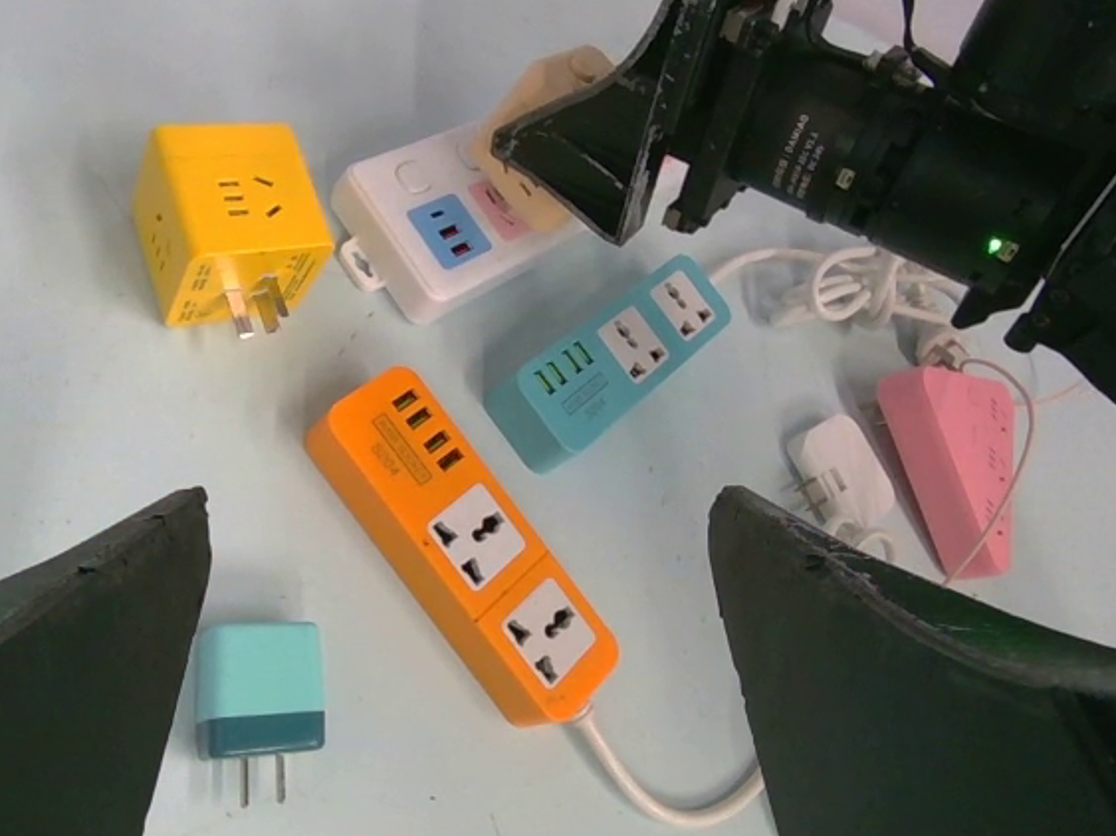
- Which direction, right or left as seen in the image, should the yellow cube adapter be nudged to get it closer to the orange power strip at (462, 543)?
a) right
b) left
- a
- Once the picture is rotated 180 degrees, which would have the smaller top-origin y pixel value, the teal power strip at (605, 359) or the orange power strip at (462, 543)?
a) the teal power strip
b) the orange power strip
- b
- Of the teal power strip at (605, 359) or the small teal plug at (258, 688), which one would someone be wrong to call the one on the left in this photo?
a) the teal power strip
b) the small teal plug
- a
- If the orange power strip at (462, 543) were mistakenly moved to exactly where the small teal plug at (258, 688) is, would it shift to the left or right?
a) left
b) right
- a
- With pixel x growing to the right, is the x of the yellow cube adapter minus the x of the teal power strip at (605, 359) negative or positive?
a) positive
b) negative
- b
